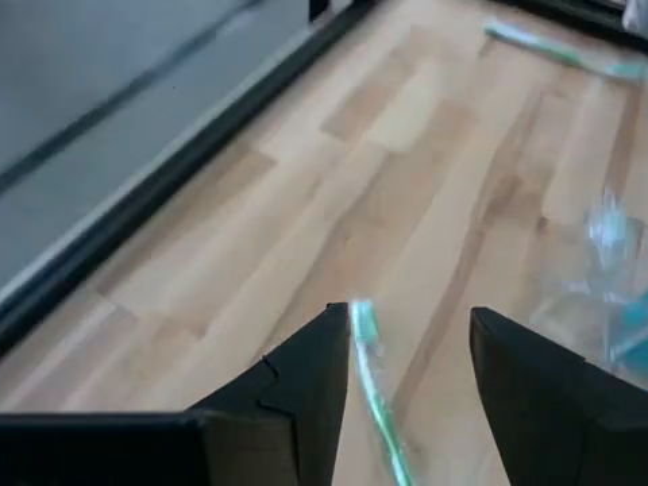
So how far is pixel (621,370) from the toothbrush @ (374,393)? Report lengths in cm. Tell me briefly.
About 17.7 cm.
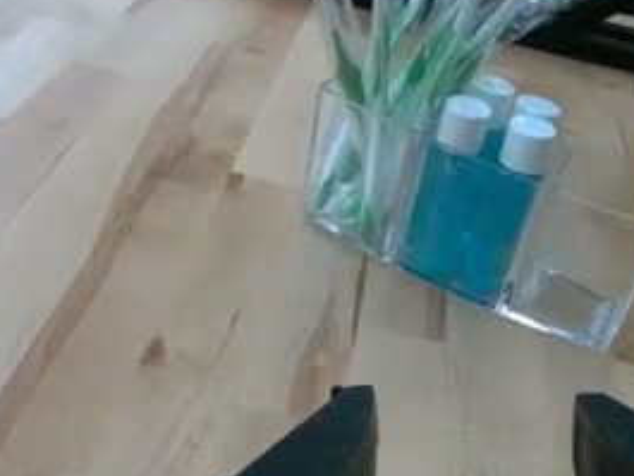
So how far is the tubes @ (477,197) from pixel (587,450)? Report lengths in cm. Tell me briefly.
About 26.9 cm.
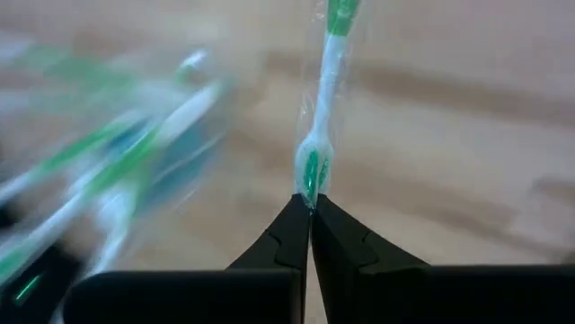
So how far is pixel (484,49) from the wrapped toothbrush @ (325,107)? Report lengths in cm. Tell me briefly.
About 9.5 cm.
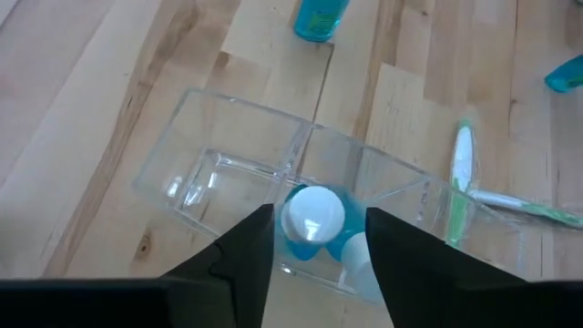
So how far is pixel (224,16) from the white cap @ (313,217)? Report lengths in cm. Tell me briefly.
About 20.1 cm.
